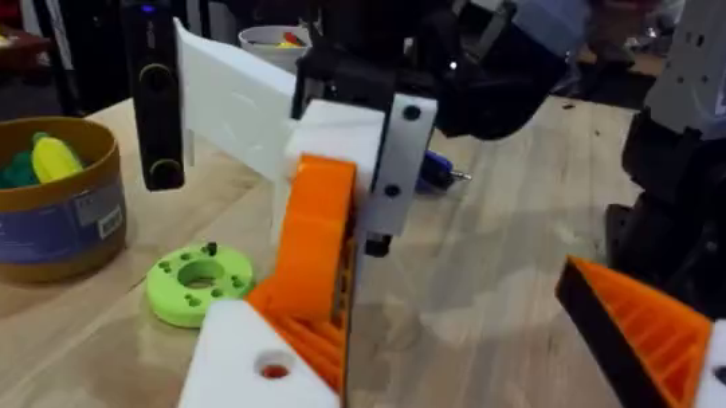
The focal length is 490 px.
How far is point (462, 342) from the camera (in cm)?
38.7
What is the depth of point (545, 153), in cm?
68.8
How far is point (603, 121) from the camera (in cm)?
80.0
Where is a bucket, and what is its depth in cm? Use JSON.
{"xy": [42, 228], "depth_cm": 37.8}
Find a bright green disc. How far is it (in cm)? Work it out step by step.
Pixel: (200, 275)
Opposite edges: (155, 311), (238, 252)
Size in pixels = √((238 − 155)² + (311 − 252)²) = 102 px
Actual size ≈ 8.6 cm
Depth = focal length × actual size / size in pixels = 490 × 8.6 / 102 = 41.3 cm
